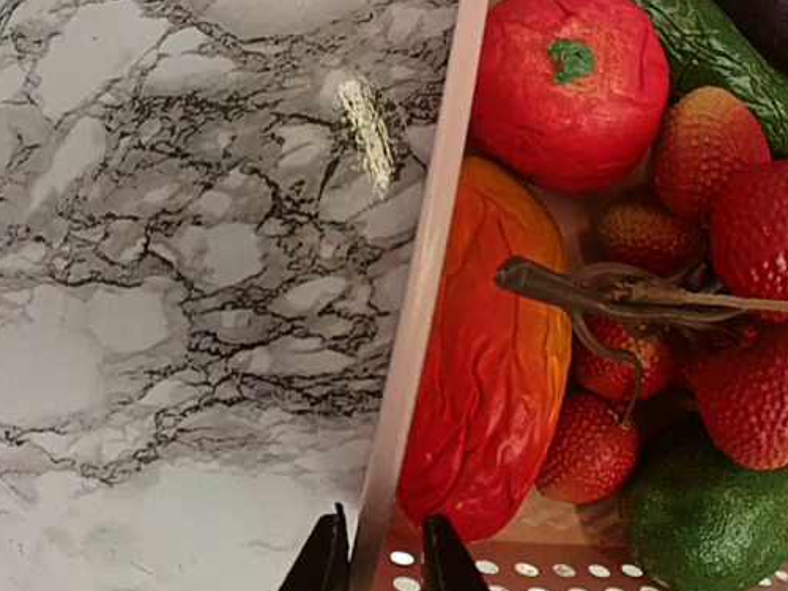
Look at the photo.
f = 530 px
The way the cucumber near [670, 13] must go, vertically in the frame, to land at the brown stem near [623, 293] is down.
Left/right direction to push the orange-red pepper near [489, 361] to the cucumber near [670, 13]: right.
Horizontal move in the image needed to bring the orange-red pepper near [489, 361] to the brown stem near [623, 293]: right.
